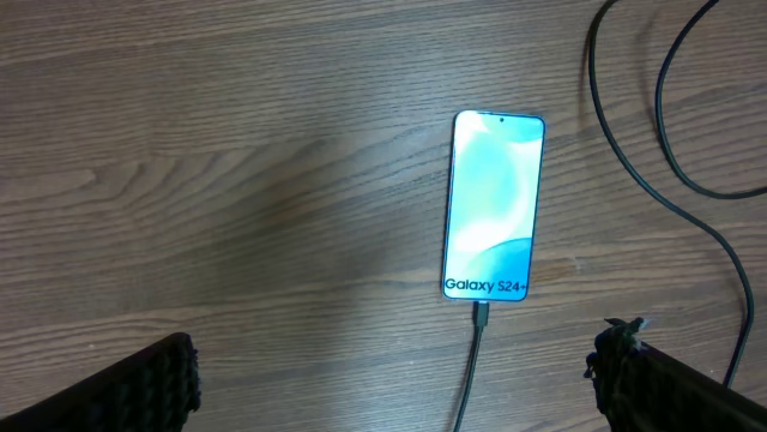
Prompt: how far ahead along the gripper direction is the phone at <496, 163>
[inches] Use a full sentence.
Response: The fingertips would draw level with the phone at <496, 163> after a forward move of 9.3 inches.

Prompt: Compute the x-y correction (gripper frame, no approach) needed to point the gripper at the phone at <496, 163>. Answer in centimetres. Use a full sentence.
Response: Aligning the claw with the phone at <496, 163> in the gripper frame takes 9.3 centimetres right and 3.0 centimetres down.

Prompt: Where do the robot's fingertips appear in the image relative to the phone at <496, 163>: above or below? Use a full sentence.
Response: In the image, the robot's fingertips are below the phone at <496, 163>.

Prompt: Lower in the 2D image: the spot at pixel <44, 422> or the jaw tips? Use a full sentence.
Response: The spot at pixel <44, 422> is lower in the 2D image.

